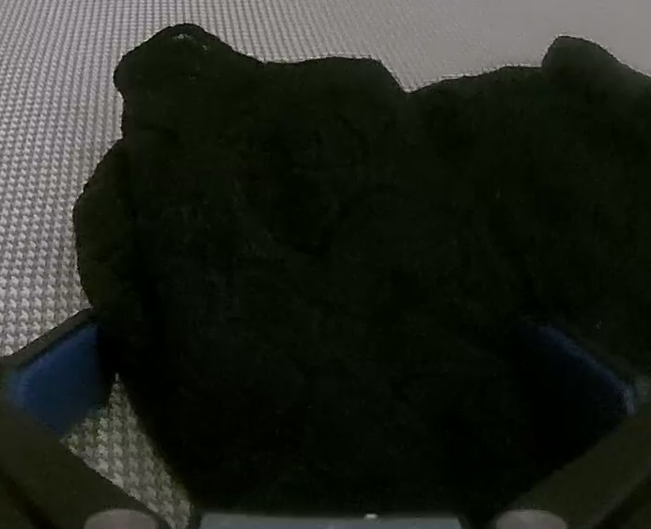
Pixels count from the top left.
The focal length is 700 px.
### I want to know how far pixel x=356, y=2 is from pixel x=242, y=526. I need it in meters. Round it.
0.29

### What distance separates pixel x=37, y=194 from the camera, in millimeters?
202

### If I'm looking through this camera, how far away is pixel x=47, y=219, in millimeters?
196

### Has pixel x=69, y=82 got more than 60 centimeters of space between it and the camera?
No

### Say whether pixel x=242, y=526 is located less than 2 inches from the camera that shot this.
No

